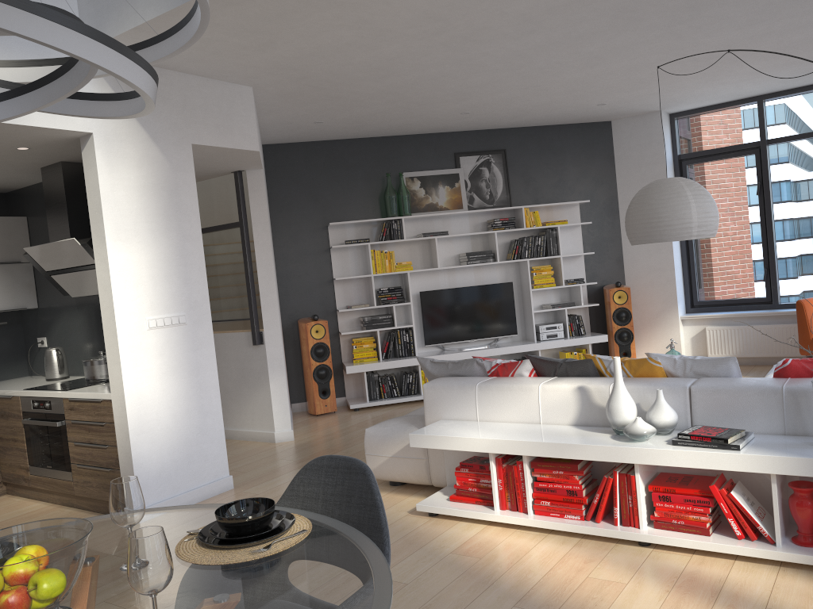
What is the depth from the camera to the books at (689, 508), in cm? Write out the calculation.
Edge pixels: (654, 506), (718, 507)
True span parallel to the image plane ≈ 31.1 cm
Span in the image = √((718 − 654)² + (507 − 506)²) = 64 px
Focal length ≈ 700 px
Distance from the camera = focal length × true span / span in the image = 700 × 31.1 / 64 = 340.2 cm
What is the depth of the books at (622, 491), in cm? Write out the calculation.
Edge pixels: (621, 463), (620, 525)
True span parallel to the image plane ≈ 31.3 cm
Span in the image = √((621 − 620)² + (525 − 463)²) = 62 px
Distance from the camera = focal length × true span / span in the image = 700 × 31.3 / 62 = 353.4 cm
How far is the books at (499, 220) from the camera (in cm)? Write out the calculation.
Edge pixels: (487, 221), (515, 219)
True span parallel to the image plane ≈ 32.7 cm
Span in the image = √((515 − 487)² + (221 − 219)²) = 28 px
Distance from the camera = focal length × true span / span in the image = 700 × 32.7 / 28 = 817.5 cm
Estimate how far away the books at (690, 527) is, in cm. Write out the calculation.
Edge pixels: (653, 525), (717, 525)
True span parallel to the image plane ≈ 31.3 cm
Span in the image = 717 − 653 = 64 px
Distance from the camera = focal length × true span / span in the image = 700 × 31.3 / 64 = 342.3 cm
